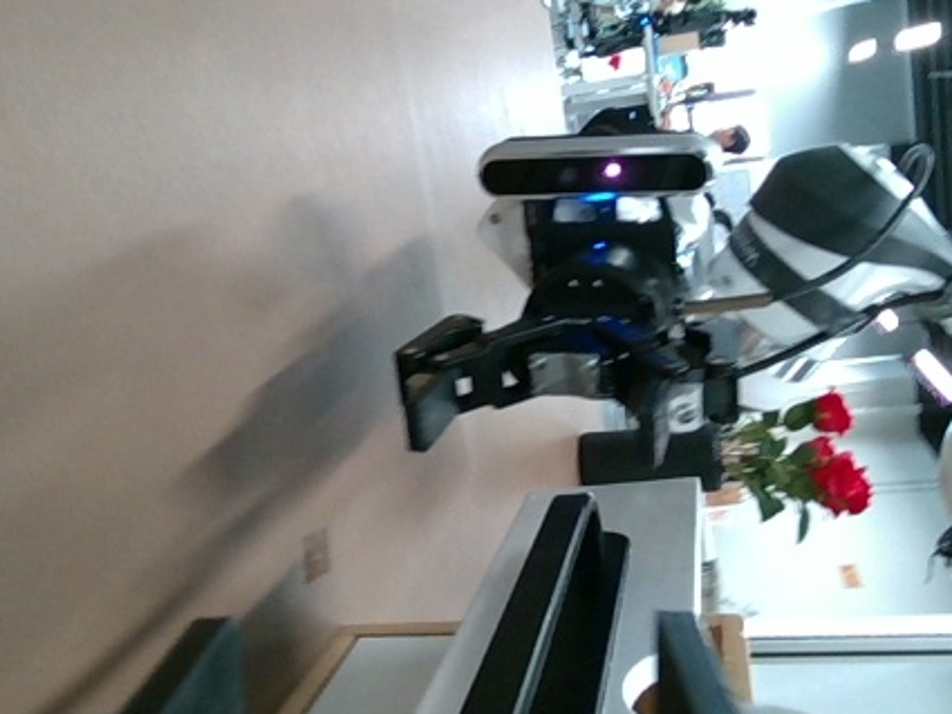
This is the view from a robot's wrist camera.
### What side-to-side motion aligns the claw with the handle seen at (532, 688), in inches? Format: JSON Positive means right.
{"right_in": 0.7}

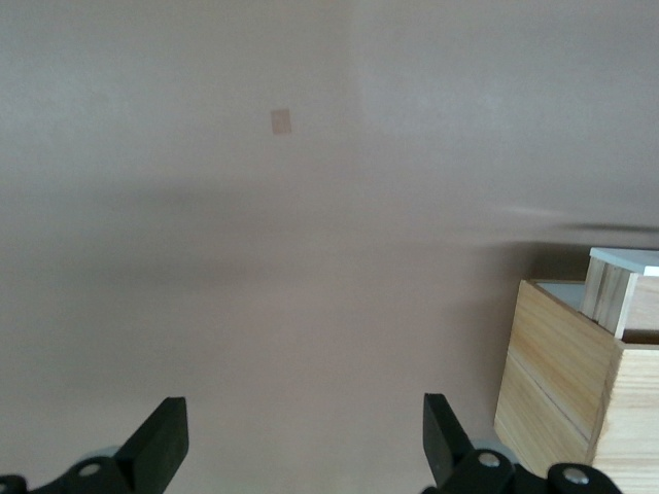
### What side-to-side motion aligns the claw with the box seen at (577, 386), in inches? Format: JSON Use signs: + is right.
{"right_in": 10.9}

